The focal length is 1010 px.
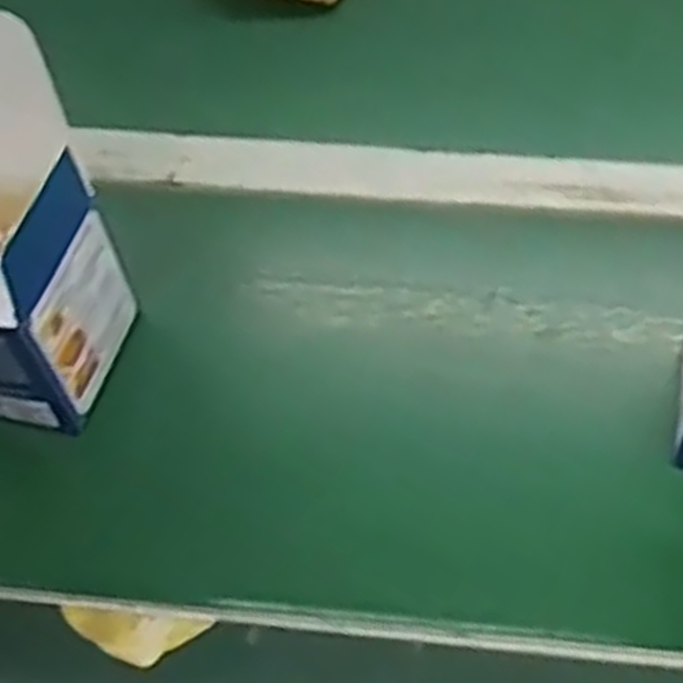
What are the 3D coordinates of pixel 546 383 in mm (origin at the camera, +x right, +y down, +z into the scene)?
(110, 23, 536)

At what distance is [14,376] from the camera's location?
48.6 cm

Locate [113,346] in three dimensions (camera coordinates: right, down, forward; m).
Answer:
(-0.117, 0.004, 0.535)

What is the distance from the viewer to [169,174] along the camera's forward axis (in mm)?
626

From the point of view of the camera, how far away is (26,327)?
18.08 inches

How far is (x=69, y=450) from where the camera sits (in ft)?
1.96

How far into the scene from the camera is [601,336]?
52.7 centimetres

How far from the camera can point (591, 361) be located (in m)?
0.53

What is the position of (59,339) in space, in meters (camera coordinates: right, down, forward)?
(-0.132, 0.000, 0.491)

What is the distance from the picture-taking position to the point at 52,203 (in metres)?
0.46

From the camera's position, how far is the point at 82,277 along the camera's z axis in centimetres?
49.8

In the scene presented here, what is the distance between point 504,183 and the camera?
23.56 inches
